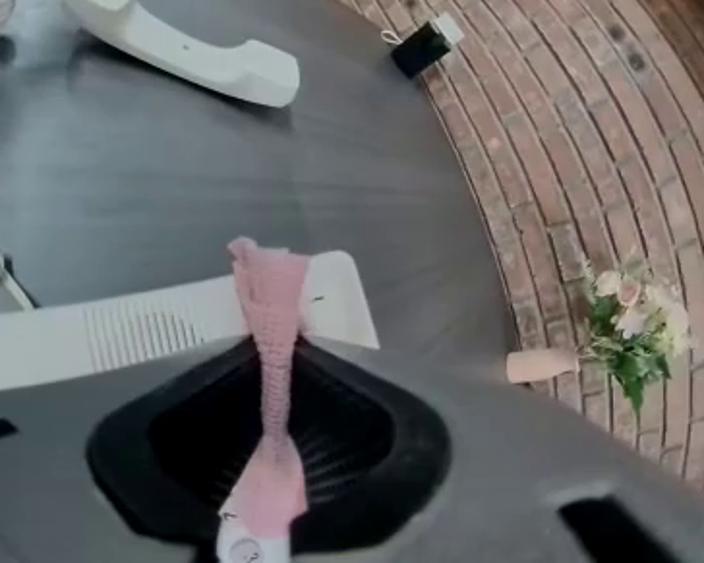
Estimate depth: the point at 124,238. (Unit: centimeters) Leave out the unit.
Answer:
13.4
In this image, which is closer: the point at 229,347 or the point at 469,4?
Answer:
point at 229,347
Estimate how far the cloth at 273,314 lies from the point at 33,353 in the physical scene. (Unit: centimeters) Leave out the unit.
Answer:
10.0
i need the depth for the cloth at 273,314
(Unit: centimeters) Leave out the unit.
Answer:
10.4
Farther one, the point at 70,84 or the point at 525,6?
Answer:
point at 525,6
